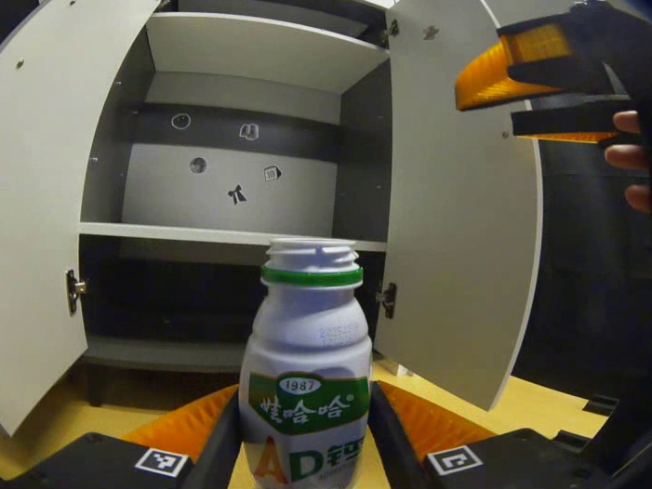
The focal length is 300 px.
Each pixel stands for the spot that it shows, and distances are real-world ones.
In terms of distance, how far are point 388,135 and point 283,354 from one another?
20.38 inches

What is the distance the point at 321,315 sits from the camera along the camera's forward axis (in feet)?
0.32

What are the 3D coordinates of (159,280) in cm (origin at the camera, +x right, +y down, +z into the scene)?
(-36.1, 8.9, 57.1)

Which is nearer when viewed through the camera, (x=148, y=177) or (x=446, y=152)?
(x=446, y=152)

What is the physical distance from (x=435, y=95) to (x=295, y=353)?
1.450ft

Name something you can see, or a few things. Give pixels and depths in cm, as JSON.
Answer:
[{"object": "white cabinet", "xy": [233, 131], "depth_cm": 62.9}, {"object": "yellow tabletop", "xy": [530, 400], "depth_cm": 43.0}, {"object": "white bottle", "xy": [305, 374], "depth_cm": 9.1}]

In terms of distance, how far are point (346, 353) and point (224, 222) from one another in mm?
593

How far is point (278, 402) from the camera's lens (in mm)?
90

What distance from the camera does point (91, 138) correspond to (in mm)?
283

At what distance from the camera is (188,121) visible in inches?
23.07

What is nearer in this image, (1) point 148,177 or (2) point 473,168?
(2) point 473,168

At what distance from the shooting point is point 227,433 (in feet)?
0.29

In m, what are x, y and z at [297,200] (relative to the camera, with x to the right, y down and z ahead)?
(-0.068, -0.119, 0.694)

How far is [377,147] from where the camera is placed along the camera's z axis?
551 mm

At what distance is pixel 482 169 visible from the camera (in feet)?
1.01

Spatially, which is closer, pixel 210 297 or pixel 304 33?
pixel 304 33

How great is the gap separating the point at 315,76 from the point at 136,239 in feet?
1.99

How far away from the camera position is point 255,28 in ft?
1.36
